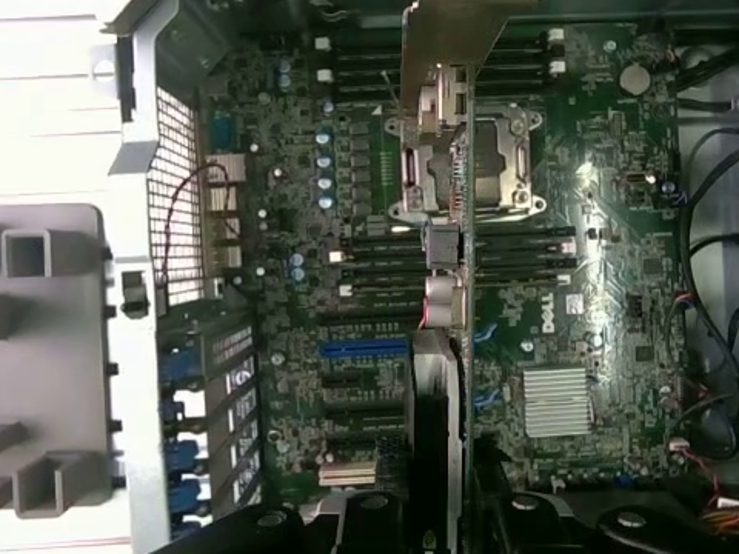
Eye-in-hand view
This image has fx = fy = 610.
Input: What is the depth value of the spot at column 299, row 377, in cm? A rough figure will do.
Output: It's 40 centimetres away.
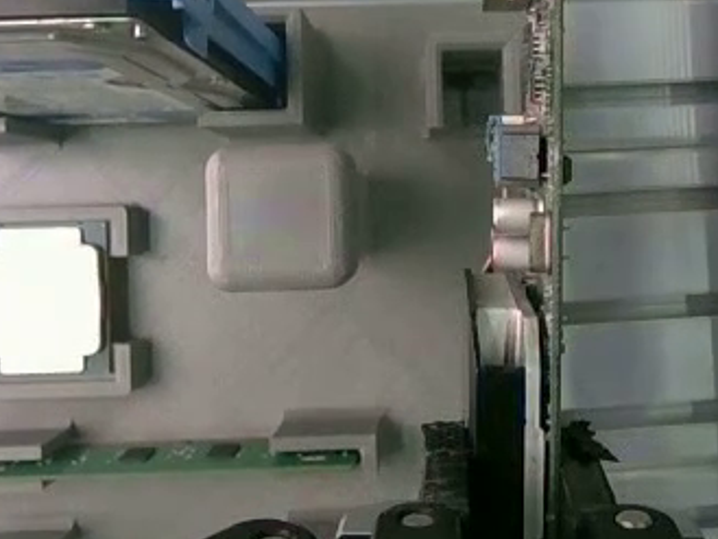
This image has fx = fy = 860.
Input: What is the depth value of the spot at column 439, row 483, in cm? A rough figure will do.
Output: It's 13 centimetres away.
